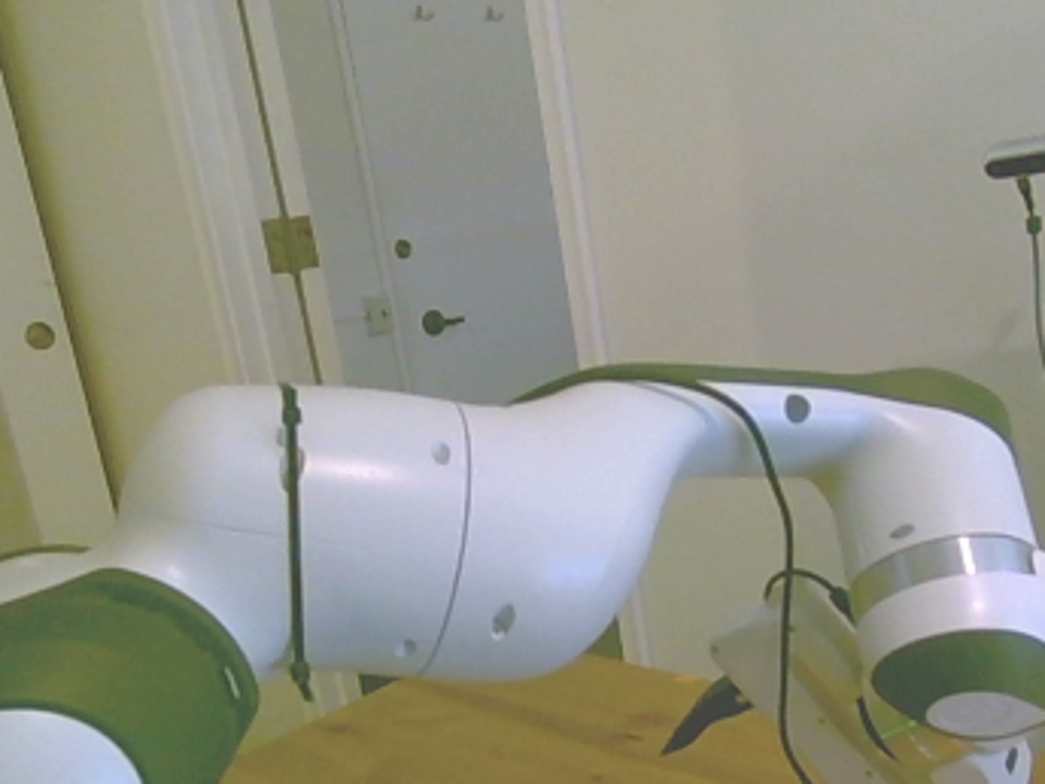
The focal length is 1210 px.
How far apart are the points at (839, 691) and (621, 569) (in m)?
0.28
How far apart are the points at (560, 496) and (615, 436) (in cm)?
4.8
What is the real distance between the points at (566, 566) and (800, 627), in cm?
27.7
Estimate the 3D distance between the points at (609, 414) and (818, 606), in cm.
24.9
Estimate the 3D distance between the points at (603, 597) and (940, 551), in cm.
18.0
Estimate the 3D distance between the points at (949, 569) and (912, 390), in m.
0.10
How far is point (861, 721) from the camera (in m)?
0.68
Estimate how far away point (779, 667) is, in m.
0.70
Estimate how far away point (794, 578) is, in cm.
68.4
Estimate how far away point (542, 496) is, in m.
0.43
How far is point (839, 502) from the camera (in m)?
0.59
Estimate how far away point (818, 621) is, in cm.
67.8
